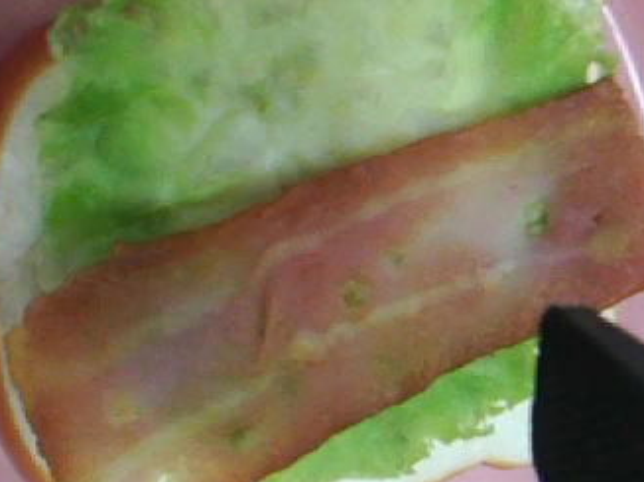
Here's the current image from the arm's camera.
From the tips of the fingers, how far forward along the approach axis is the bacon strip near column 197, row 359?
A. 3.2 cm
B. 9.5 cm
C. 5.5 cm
A
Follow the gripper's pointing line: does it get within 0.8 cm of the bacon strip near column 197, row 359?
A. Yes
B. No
B
